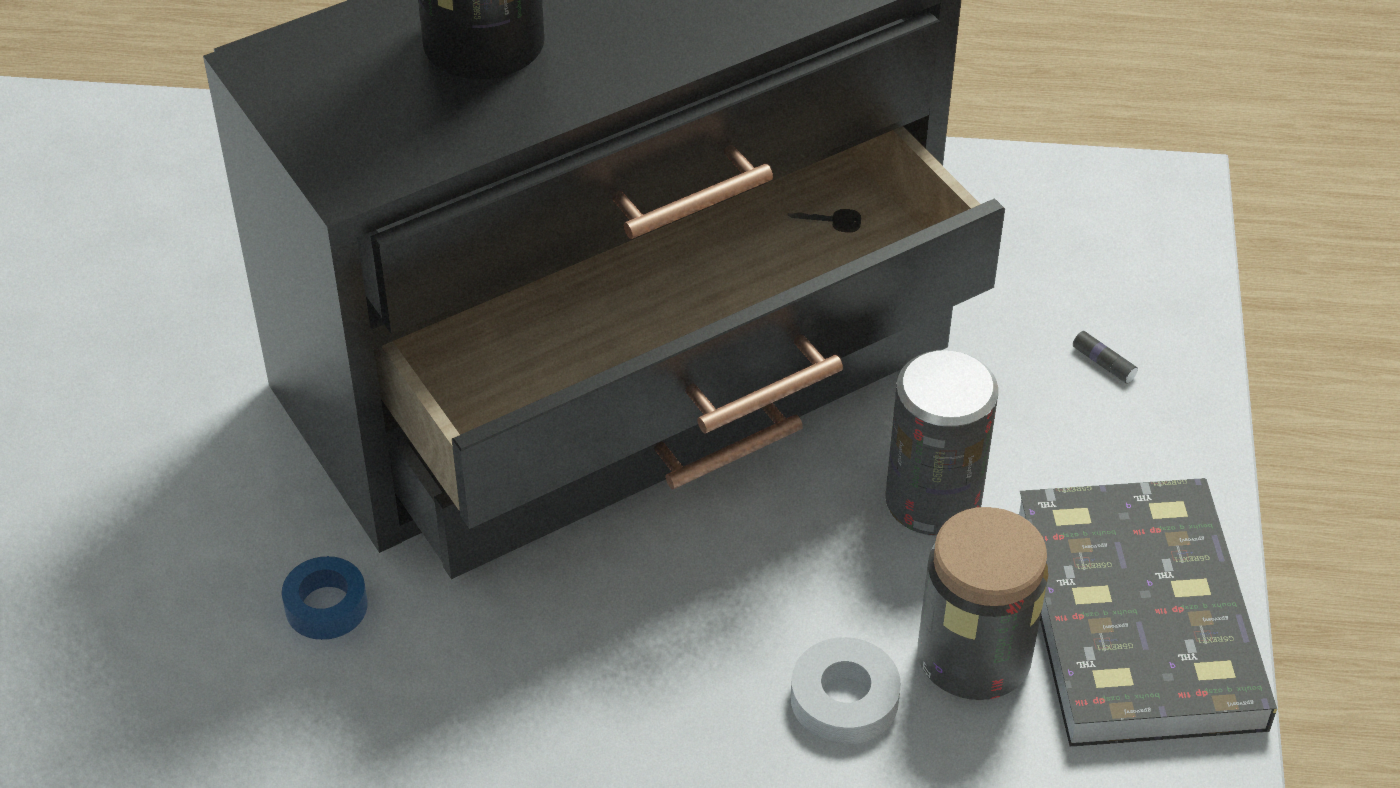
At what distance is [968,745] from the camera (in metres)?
1.46

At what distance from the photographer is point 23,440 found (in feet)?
5.34

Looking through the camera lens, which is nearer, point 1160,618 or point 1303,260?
point 1160,618

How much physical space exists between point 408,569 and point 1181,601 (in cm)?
51.0

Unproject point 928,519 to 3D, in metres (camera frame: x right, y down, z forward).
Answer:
(0.153, 0.084, 1.556)

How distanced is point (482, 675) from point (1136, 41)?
6.622ft

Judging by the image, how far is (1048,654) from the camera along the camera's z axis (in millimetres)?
1507

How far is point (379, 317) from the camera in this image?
1420 mm

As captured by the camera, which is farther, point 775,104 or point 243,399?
point 243,399

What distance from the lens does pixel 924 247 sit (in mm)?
1495

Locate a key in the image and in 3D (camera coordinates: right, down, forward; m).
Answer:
[838,219], at (0.096, -0.121, 1.608)

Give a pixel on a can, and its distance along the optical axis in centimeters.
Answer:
(940,439), 149.4 centimeters

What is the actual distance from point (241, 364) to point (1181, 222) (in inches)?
28.24

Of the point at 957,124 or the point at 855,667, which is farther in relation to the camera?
the point at 957,124

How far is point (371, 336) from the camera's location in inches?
55.74

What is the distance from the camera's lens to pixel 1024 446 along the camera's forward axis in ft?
5.34

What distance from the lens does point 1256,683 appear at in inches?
57.55

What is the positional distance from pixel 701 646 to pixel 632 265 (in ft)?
0.87

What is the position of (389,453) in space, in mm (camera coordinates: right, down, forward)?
(-207, 40, 1543)
